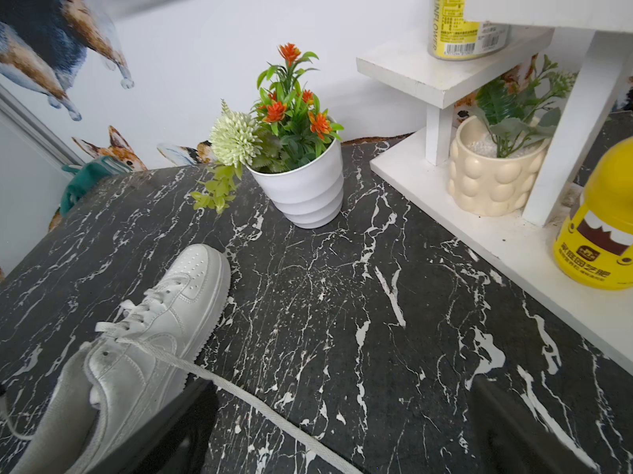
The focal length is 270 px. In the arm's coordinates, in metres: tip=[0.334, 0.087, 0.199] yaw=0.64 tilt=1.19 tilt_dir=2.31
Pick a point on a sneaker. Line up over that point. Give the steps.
Sneaker: at (158, 329)
Going straight down, the gripper lands at: (391, 448)
Gap right in the image ≈ -0.227 m
Gap up in the image ≈ 0.092 m
Image right, in the arm's axes = (cos(yaw), sin(yaw)) = (cos(0.64), sin(0.64)) = (0.802, 0.597)
Image up, in the arm's axes = (-sin(yaw), cos(yaw)) = (-0.597, 0.802)
Move = gap right × image right + gap up × image up = -0.227 × (0.802, 0.597) + 0.092 × (-0.597, 0.802) = (-0.237, -0.062) m
New position = tip + move = (0.334, 0.087) + (-0.237, -0.062) = (0.097, 0.025) m
Distance to move = √((-0.237)² + (-0.062)²) = 0.245 m
Lined up to begin with (within 0.02 m)? 0.245 ≥ 0.02, so no
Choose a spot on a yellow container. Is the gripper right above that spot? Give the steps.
Yellow container: at (632, 229)
Going straight down, the gripper lands at: (391, 448)
Gap right in the image ≈ 0.196 m
Gap up in the image ≈ 0.111 m
Image right, in the arm's axes = (cos(yaw), sin(yaw)) = (cos(0.64), sin(0.64)) = (0.802, 0.597)
Image up, in the arm's axes = (-sin(yaw), cos(yaw)) = (-0.597, 0.802)
Move = gap right × image right + gap up × image up = 0.196 × (0.802, 0.597) + 0.111 × (-0.597, 0.802) = (0.091, 0.206) m
New position = tip + move = (0.334, 0.087) + (0.091, 0.206) = (0.425, 0.293) m
Distance to move = √(0.091² + 0.206²) = 0.225 m
Lined up (within 0.02 m)? 0.225 ≥ 0.02, so no
